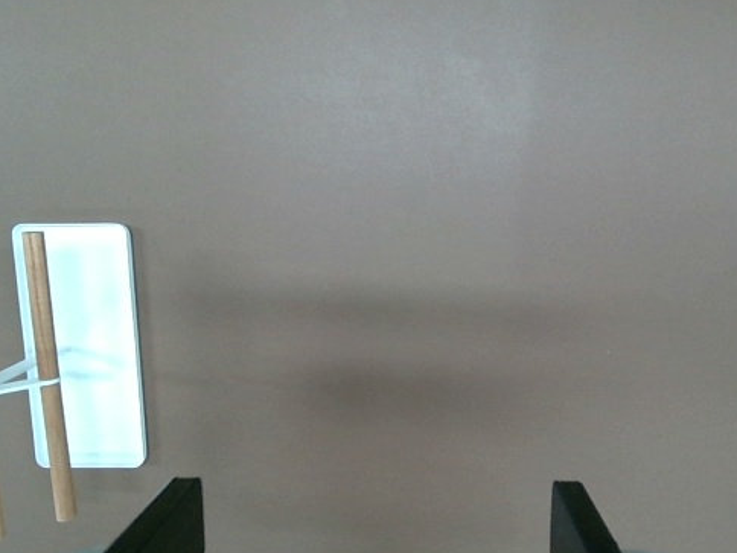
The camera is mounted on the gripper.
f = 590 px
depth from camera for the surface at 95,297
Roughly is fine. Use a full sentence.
The camera is separated from the surface at 95,297 by 57 cm.

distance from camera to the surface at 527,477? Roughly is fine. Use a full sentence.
Seen from the camera, the surface at 527,477 lies at a depth of 58 cm.

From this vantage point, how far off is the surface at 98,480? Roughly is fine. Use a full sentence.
In this image, the depth of the surface at 98,480 is roughly 62 cm.

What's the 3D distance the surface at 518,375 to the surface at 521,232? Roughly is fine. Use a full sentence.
The distance separating the surface at 518,375 and the surface at 521,232 is roughly 14 cm.

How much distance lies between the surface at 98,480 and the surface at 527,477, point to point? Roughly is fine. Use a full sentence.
Going straight from the surface at 98,480 to the surface at 527,477 covers 43 cm.

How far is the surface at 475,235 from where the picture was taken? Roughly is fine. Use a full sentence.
Measured from the camera, the surface at 475,235 is 54 cm away.

